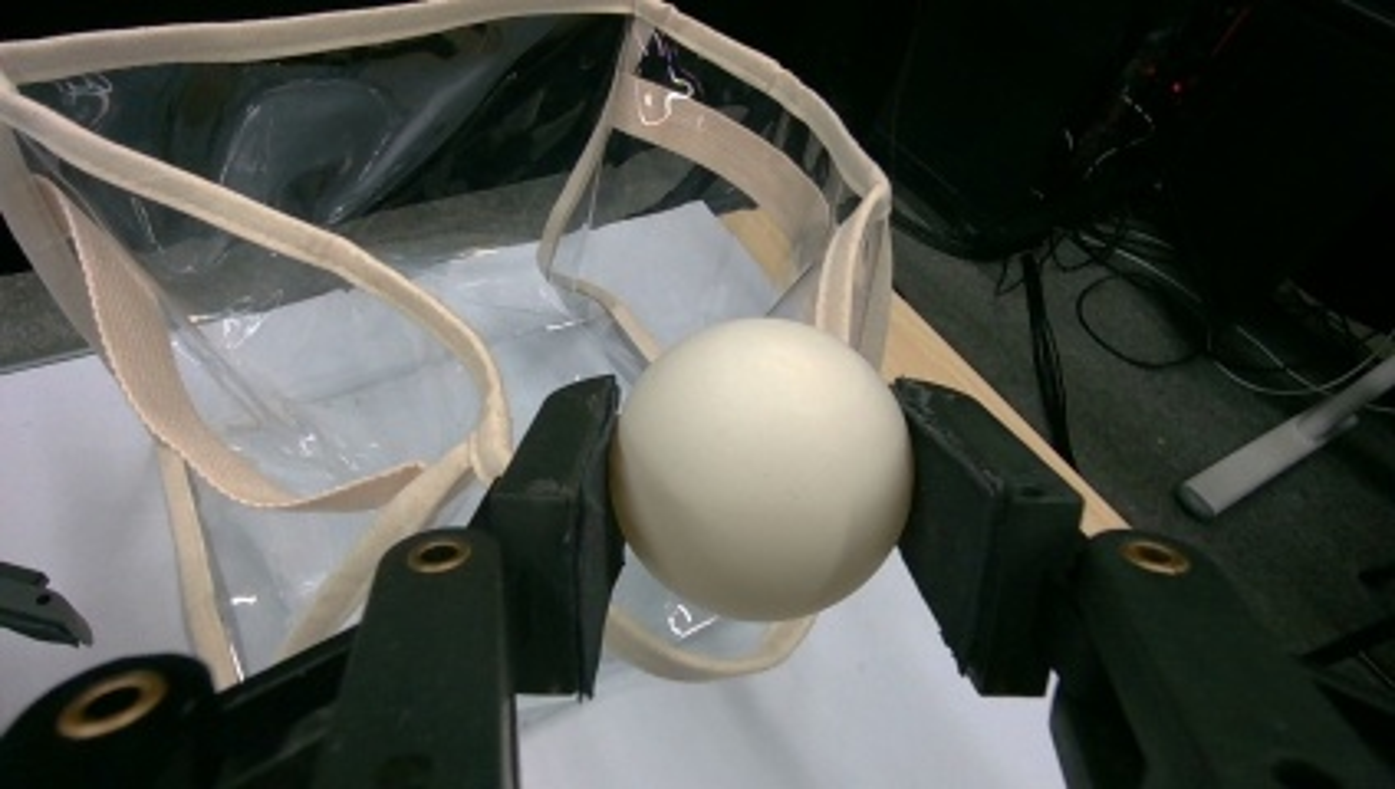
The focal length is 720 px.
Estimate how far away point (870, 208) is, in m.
0.194
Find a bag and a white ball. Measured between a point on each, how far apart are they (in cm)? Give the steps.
Bag: pixel (376, 218), depth ~ 30.8 cm
White ball: pixel (761, 471), depth ~ 8.4 cm
Difference across the image ~ 16.9 cm
Depth difference = 30.8 - 8.4 = 22.4 cm
Distance = sqrt(difference across the image**2 + depth difference**2) = sqrt(16.9**2 + 22.4**2) = 28.1 cm
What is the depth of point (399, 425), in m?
0.367
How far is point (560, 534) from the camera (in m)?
0.074
